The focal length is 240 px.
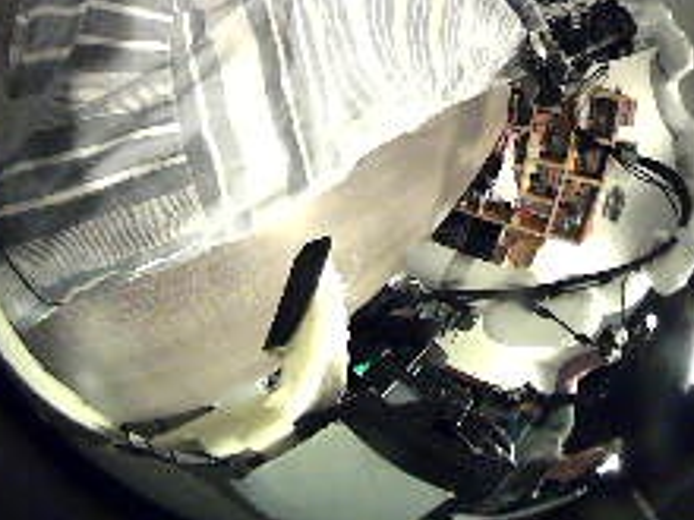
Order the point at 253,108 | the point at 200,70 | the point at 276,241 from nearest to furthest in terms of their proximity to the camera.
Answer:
the point at 200,70 < the point at 253,108 < the point at 276,241

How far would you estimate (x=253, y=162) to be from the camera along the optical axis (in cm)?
10.8

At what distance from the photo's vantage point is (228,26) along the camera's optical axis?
0.203 ft

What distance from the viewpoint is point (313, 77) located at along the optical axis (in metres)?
0.101

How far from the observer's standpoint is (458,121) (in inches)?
13.14

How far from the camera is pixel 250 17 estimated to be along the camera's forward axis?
0.063 m

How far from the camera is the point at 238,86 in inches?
3.23

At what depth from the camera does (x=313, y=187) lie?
12.8 cm

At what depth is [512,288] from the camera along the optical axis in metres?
0.427

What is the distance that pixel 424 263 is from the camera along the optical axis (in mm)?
530

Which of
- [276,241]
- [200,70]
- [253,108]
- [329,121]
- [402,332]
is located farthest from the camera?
[402,332]

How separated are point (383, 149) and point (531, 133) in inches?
89.90

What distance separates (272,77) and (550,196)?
2.700 metres

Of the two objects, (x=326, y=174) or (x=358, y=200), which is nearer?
(x=326, y=174)

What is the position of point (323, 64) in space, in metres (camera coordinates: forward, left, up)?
(0.100, 0.015, 0.104)

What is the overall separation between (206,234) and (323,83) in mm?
106

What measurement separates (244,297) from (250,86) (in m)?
0.168

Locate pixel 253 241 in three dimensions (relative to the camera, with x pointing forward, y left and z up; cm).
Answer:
(18.1, 6.9, 1.0)

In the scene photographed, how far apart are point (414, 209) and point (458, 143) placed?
0.539ft

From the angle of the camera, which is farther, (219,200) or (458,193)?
(458,193)

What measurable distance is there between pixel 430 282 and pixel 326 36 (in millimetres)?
512

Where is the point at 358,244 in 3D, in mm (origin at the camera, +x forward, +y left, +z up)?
(280, -12, 17)

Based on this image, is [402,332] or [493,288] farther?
[402,332]
